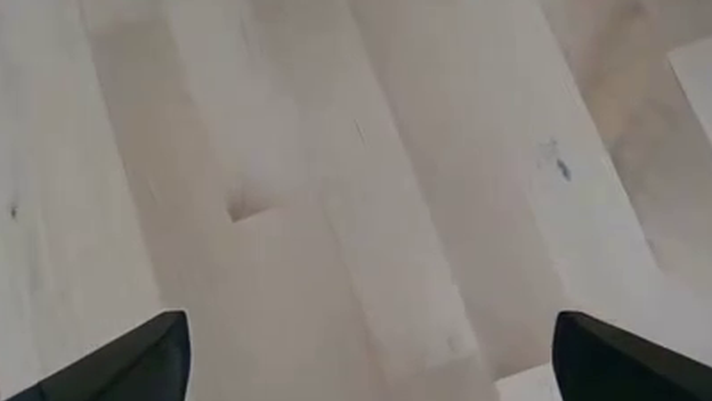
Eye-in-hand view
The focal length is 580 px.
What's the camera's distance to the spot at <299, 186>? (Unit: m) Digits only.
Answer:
0.298
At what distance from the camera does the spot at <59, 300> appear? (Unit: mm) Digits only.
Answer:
288
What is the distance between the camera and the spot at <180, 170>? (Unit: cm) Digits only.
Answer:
30.2
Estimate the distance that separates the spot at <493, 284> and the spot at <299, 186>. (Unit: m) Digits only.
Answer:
0.108
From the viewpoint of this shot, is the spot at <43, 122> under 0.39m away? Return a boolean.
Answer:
True
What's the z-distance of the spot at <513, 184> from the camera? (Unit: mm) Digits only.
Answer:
294
